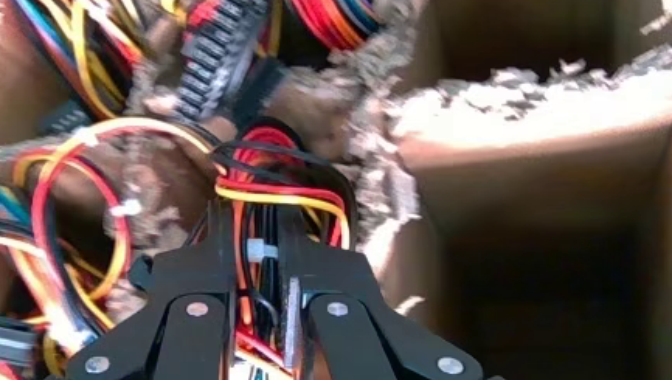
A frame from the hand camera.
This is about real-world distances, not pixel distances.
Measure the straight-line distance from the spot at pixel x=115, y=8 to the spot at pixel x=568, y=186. 6.7 in.
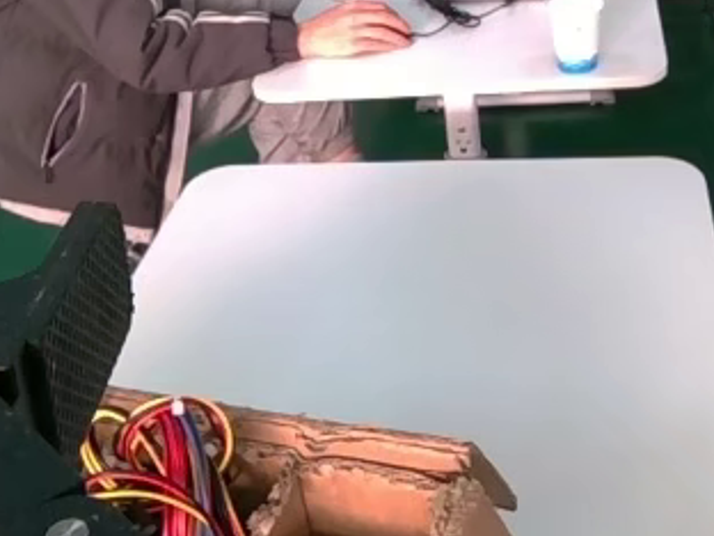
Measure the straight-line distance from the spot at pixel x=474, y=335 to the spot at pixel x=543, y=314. 2.6 in.
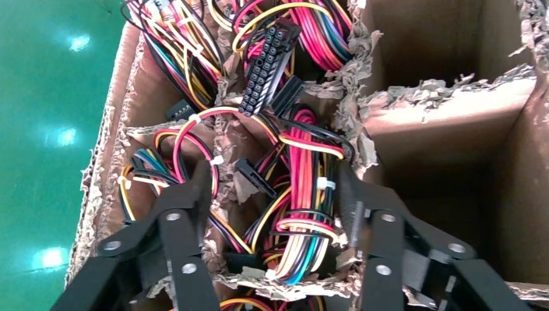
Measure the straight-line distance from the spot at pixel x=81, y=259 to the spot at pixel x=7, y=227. 71.8 in.
